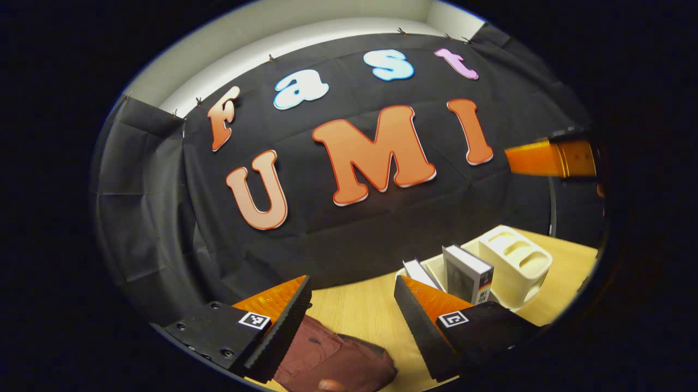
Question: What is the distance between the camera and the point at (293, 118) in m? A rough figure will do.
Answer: 0.56 m

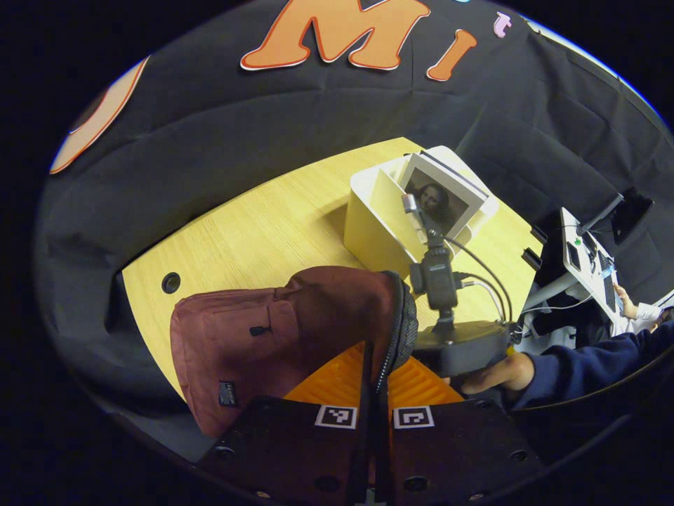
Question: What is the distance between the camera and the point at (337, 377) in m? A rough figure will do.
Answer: 0.10 m

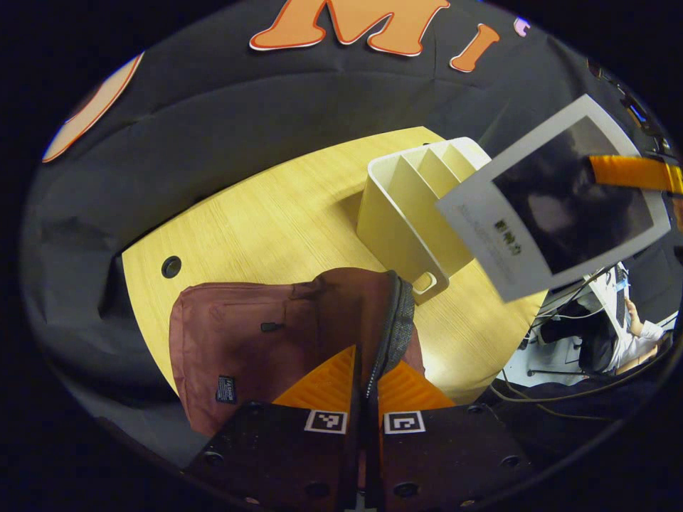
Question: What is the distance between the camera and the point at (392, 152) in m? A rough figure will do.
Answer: 0.67 m

